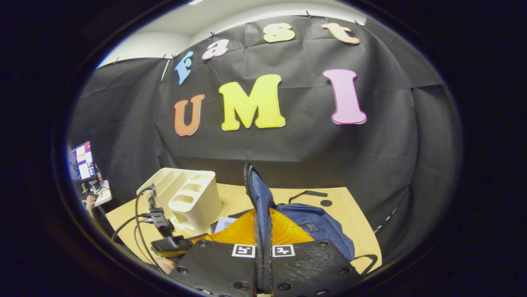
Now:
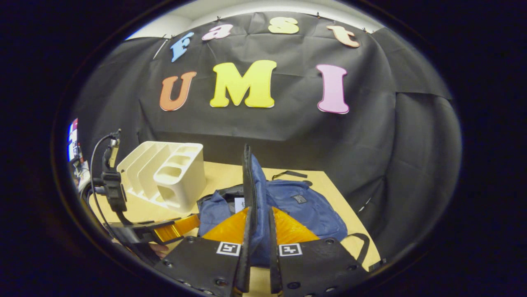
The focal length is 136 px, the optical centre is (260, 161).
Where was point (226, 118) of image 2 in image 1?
[239, 142]
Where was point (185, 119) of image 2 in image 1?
[201, 143]
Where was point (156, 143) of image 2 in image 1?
[173, 170]
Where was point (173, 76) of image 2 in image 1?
[184, 100]
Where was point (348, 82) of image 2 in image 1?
[360, 85]
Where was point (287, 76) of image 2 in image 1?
[295, 89]
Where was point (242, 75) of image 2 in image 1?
[248, 94]
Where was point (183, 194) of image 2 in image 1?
[196, 223]
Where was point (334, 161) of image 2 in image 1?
[356, 176]
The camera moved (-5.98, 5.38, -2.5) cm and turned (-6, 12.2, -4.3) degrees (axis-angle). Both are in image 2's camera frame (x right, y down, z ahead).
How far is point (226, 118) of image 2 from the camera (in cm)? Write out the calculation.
Match in image 1: (239, 142)
Lens distortion: too large to triangulate
Estimated depth: about 68.0 cm
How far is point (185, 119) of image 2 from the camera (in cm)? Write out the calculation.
Match in image 1: (201, 143)
Lens distortion: too large to triangulate
Estimated depth: about 71.5 cm
